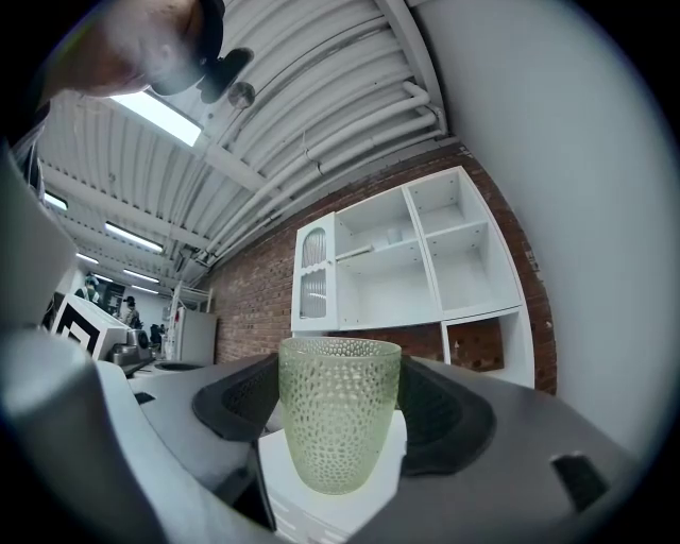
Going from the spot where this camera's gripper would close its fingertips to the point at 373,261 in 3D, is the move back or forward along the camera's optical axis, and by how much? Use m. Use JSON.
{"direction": "forward", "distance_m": 0.676}

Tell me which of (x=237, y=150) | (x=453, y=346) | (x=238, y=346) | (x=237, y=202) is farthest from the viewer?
(x=237, y=202)

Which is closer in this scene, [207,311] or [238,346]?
[238,346]

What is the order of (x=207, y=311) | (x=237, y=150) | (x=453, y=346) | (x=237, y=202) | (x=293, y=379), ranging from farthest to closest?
1. (x=207, y=311)
2. (x=237, y=202)
3. (x=237, y=150)
4. (x=453, y=346)
5. (x=293, y=379)

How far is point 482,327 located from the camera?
590 millimetres

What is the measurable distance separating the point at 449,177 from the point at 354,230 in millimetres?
623

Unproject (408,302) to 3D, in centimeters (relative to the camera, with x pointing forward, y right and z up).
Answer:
(77.4, 34.2, -14.7)

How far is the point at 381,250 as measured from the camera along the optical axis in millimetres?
674

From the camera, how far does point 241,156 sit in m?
1.31

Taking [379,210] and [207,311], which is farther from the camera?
[207,311]

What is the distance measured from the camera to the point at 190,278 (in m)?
3.25

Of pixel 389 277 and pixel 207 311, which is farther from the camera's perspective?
pixel 207 311

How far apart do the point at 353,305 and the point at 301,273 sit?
0.34 meters

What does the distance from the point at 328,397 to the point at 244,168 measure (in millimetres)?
1975

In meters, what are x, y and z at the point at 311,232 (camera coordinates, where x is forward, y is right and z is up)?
(0.945, -0.177, 0.249)

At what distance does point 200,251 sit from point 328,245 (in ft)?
10.45

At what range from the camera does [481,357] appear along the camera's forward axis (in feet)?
1.81

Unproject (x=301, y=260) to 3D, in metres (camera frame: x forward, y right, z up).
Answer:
(0.914, -0.231, 0.072)

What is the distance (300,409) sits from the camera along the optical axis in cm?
6.4

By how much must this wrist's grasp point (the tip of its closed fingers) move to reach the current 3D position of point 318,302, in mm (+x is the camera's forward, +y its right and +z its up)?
(652, -103, -86)

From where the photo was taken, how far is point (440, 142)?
975mm

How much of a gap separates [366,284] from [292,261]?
0.81 m

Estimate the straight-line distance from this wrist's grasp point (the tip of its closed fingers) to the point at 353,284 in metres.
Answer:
0.77

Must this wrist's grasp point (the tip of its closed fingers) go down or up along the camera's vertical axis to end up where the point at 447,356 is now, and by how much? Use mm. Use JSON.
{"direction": "down", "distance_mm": 214}

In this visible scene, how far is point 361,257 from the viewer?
73.3 cm

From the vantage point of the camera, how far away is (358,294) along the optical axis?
2.977ft

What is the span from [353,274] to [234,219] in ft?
5.49
